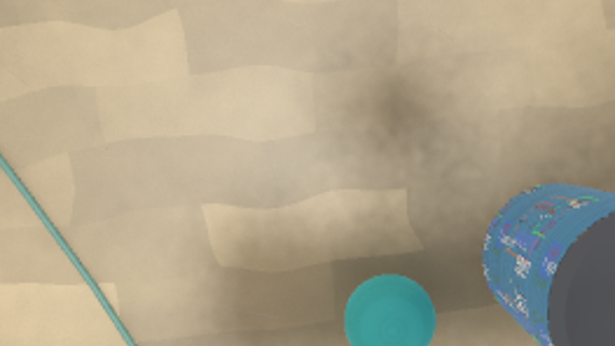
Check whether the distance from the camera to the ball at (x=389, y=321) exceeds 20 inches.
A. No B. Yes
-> A.
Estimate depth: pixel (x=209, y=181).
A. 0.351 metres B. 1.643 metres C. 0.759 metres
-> A.
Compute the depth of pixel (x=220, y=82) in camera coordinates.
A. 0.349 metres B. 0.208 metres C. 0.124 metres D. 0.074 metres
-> A.
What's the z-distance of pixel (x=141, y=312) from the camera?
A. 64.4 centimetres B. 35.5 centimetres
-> B.
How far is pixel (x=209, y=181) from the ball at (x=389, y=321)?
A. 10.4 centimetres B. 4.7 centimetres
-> A.
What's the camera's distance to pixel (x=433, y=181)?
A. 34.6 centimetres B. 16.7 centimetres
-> A.
